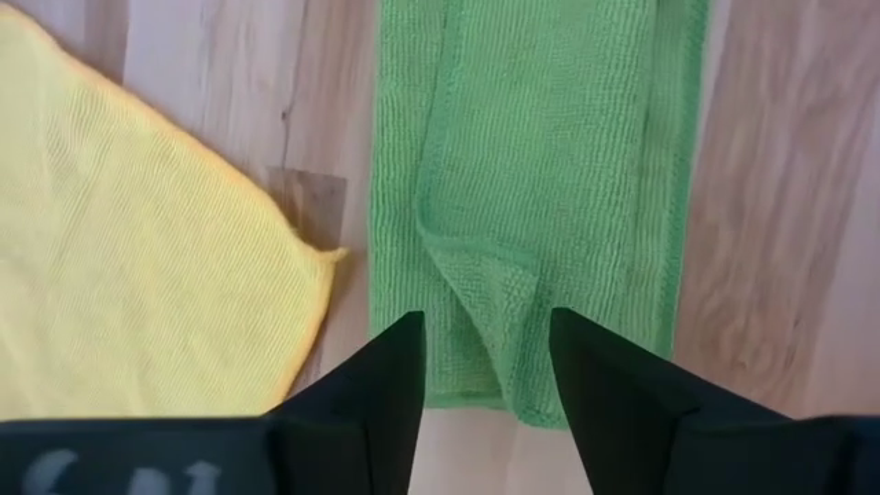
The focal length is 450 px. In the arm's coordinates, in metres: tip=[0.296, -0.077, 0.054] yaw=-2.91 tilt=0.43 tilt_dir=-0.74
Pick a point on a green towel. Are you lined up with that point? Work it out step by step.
Green towel: pixel (539, 90)
Spot straight below the gripper: (508, 307)
Error right in the image: about 0.010 m
Error up in the image: about 0.079 m
Image right, in the arm's axes = (cos(yaw), sin(yaw)) = (cos(-2.91), sin(-2.91)) = (-0.973, -0.230)
Image up, in the arm's axes = (-sin(yaw), cos(yaw)) = (0.230, -0.973)
Move = error right * image right + error up * image up = 0.010 * (-0.973, -0.230) + 0.079 * (0.230, -0.973) = (0.008, -0.079) m
Target = tip + move = (0.296, -0.077) + (0.008, -0.079) = (0.304, -0.156) m
Distance to move = sqrt(0.008^2 + (-0.079)^2) = 0.079 m
Lined up (within 0.02 m)? 0.079 >= 0.02, so no
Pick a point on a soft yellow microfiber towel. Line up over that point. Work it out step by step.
Soft yellow microfiber towel: pixel (167, 282)
Spot straight below the gripper: (508, 307)
Error right in the image: about -0.167 m
Error up in the image: about 0.005 m
Image right, in the arm's axes = (cos(yaw), sin(yaw)) = (cos(-2.91), sin(-2.91)) = (-0.973, -0.230)
Image up, in the arm's axes = (-sin(yaw), cos(yaw)) = (0.230, -0.973)
Move = error right * image right + error up * image up = -0.167 * (-0.973, -0.230) + 0.005 * (0.230, -0.973) = (0.164, 0.034) m
Target = tip + move = (0.296, -0.077) + (0.164, 0.034) = (0.460, -0.043) m
Distance to move = sqrt(0.164^2 + 0.034^2) = 0.167 m
Lined up already (within 0.02 m)? 0.167 >= 0.02, so no
